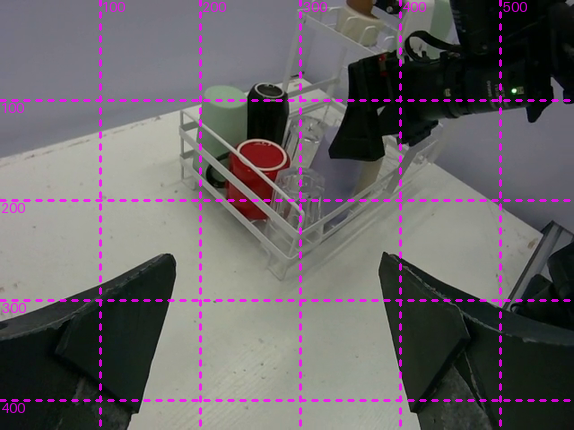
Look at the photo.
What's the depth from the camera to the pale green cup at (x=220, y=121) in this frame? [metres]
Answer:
0.475
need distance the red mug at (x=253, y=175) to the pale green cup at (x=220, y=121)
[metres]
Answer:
0.090
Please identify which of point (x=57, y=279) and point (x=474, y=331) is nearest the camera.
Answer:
point (x=474, y=331)
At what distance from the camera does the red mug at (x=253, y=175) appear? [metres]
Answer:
0.459
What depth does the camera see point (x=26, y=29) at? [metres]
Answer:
0.497
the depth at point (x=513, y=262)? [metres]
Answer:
0.635
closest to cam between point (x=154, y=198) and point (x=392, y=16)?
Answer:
point (x=392, y=16)
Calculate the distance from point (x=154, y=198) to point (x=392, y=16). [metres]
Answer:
0.419
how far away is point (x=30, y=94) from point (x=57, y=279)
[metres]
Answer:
0.325
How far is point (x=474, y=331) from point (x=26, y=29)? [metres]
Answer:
0.665
